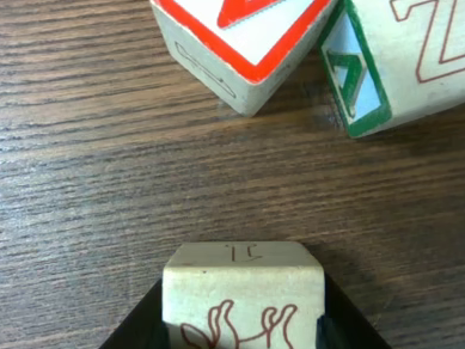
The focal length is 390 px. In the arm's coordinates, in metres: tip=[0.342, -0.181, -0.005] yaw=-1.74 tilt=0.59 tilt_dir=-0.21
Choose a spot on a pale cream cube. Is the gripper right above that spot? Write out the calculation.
Pale cream cube: at (244, 305)
Spot straight below the gripper: (246, 298)
Error right in the image ≈ -0.001 m
Error up in the image ≈ 0.004 m
Image right, in the arm's axes = (cos(yaw), sin(yaw)) = (cos(-1.74), sin(-1.74)) = (-0.168, -0.986)
Image up, in the arm's axes = (-sin(yaw), cos(yaw)) = (0.986, -0.168)
Move = error right × image right + error up × image up = -0.001 × (-0.168, -0.986) + 0.004 × (0.986, -0.168) = (0.004, 0.000) m
Goal = tip + move = (0.342, -0.181) + (0.004, 0.000) = (0.346, -0.181) m
Length of the move = √(0.004² + 0.000²) = 0.004 m
Lined up (within 0.02 m)? 0.004 < 0.02, so yes
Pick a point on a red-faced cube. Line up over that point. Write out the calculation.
Red-faced cube: at (245, 22)
Spot straight below the gripper: (246, 298)
Error right in the image ≈ -0.001 m
Error up in the image ≈ 0.060 m
Image right, in the arm's axes = (cos(yaw), sin(yaw)) = (cos(-1.74), sin(-1.74)) = (-0.168, -0.986)
Image up, in the arm's axes = (-sin(yaw), cos(yaw)) = (0.986, -0.168)
Move = error right × image right + error up × image up = -0.001 × (-0.168, -0.986) + 0.060 × (0.986, -0.168) = (0.059, -0.009) m
Goal = tip + move = (0.342, -0.181) + (0.059, -0.009) = (0.401, -0.190) m
Length of the move = √(0.059² + (-0.009)²) = 0.060 m
Lined up before the move (within 0.02 m)? 0.060 ≥ 0.02, so no
